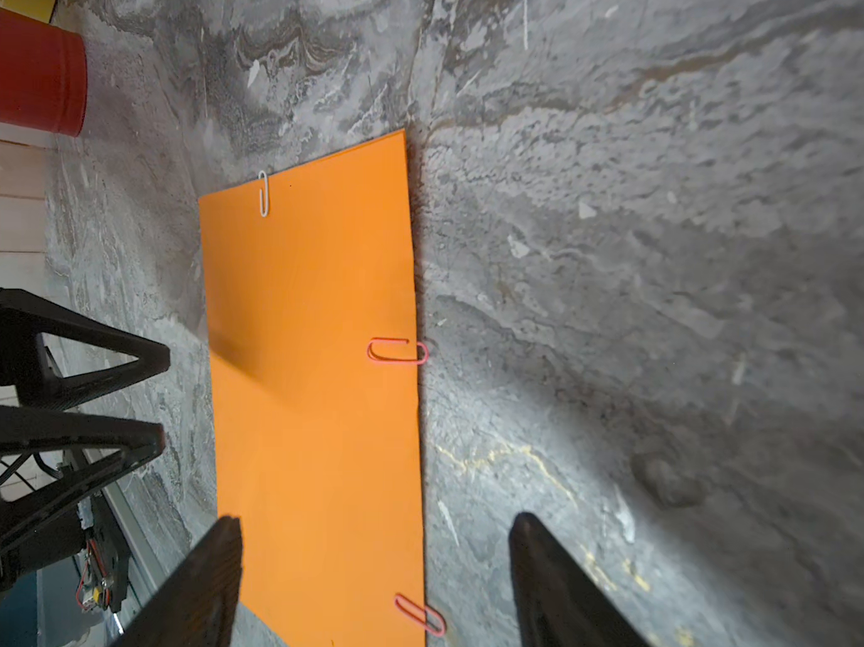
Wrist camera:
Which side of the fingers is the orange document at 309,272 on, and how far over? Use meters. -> 0.032 meters left
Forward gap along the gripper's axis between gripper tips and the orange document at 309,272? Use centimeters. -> approx. 10.8 centimeters
